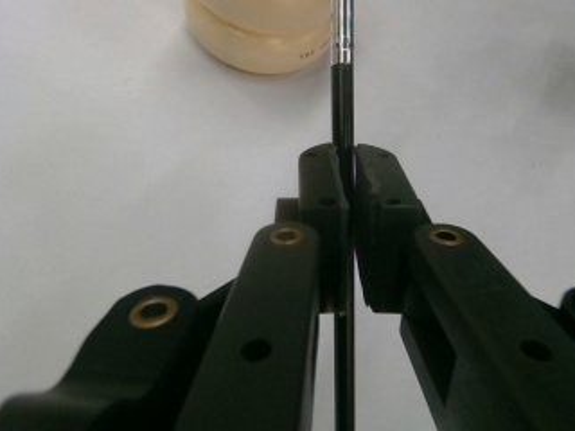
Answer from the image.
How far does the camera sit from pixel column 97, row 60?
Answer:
25 centimeters
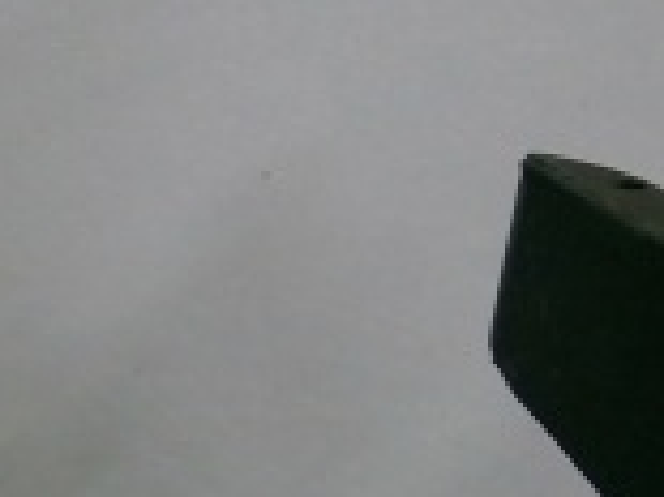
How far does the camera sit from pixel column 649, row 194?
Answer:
10 centimeters
